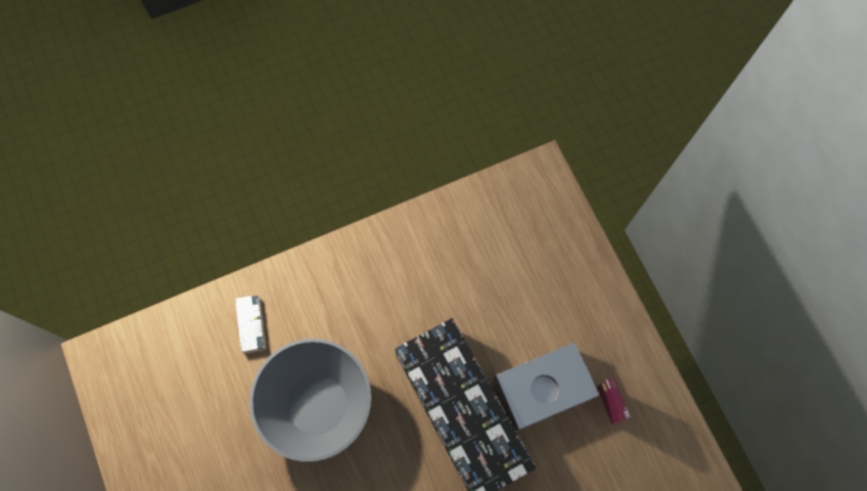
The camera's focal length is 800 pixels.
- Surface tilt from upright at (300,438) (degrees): 32
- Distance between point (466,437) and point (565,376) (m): 0.15
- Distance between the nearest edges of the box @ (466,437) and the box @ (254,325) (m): 0.17
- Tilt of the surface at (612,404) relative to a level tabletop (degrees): 89
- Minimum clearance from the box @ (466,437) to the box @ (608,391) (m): 0.12
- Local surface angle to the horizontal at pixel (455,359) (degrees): 0
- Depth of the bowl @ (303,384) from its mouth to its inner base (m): 0.06
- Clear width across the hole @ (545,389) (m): 0.04
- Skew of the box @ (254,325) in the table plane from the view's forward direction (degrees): 12
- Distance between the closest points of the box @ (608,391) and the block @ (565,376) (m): 0.01
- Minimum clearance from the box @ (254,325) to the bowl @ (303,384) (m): 0.04
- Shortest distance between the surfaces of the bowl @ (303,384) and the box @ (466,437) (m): 0.05
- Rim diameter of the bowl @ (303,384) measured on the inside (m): 0.14
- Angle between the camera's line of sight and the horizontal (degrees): 73
